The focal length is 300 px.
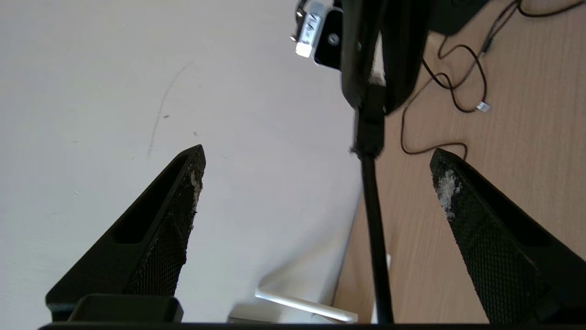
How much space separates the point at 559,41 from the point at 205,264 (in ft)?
1.817

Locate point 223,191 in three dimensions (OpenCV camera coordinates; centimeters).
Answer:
(-11.6, 3.8, 46.6)

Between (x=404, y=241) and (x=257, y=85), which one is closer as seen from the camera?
(x=404, y=241)

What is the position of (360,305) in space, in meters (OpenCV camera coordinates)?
(0.101, 0.220, 0.471)

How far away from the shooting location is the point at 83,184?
39.0cm

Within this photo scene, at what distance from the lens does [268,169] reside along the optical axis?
500 millimetres

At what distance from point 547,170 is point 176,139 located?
18.59 inches

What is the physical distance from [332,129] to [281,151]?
11.3 cm

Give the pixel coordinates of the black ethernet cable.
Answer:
(372, 220)

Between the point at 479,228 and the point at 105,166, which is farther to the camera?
the point at 105,166

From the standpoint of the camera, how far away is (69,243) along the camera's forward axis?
0.380m

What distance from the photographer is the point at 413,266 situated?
419 mm

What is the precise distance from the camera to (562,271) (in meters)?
0.068

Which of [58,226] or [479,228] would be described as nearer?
[479,228]

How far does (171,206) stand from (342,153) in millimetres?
489

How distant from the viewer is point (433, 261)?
396 millimetres

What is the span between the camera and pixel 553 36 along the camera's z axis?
0.372m

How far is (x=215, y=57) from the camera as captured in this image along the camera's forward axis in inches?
18.82
